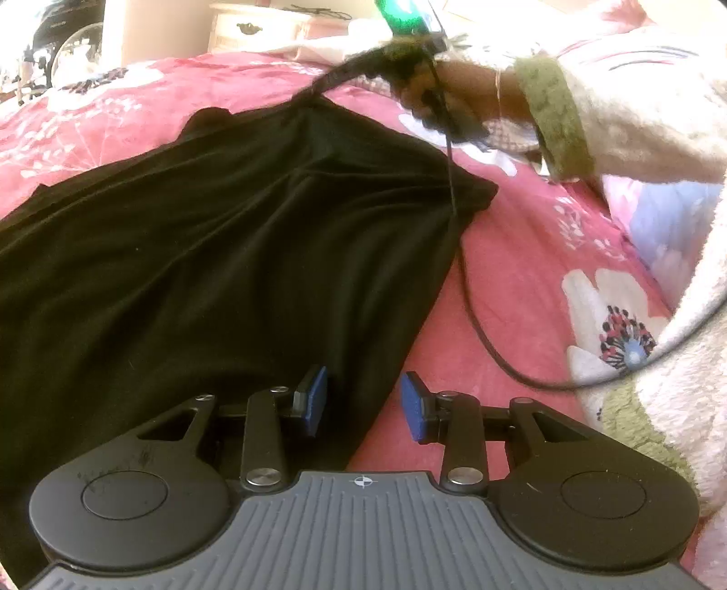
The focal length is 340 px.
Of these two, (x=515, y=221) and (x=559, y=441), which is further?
(x=515, y=221)

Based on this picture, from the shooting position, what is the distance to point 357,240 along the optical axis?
227mm

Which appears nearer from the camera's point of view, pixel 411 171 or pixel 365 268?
pixel 365 268

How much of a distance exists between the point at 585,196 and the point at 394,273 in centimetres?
47.1

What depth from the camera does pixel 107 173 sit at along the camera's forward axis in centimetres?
17.8

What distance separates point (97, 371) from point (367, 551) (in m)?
0.149

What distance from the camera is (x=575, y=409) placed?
22.3 centimetres

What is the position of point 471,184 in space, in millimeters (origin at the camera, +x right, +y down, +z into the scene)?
(106, -119, 320)

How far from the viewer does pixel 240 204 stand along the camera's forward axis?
0.700ft

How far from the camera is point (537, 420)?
0.083 metres

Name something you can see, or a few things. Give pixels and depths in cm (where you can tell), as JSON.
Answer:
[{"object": "black cable", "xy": [485, 340]}, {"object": "cream sleeve", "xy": [635, 104]}, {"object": "pink flowered bedspread", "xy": [514, 272], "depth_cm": 27.4}, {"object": "black garment", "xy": [203, 255], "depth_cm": 17.8}]

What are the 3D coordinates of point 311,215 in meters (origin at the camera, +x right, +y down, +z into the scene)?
(-0.038, -0.059, 0.225)

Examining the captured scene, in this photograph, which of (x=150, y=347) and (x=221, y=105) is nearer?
(x=150, y=347)

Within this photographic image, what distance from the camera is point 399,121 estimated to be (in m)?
0.440

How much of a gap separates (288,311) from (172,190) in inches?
4.77

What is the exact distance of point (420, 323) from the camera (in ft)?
0.665

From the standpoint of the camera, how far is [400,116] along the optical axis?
0.454 m

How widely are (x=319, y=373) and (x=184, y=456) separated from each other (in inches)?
2.78
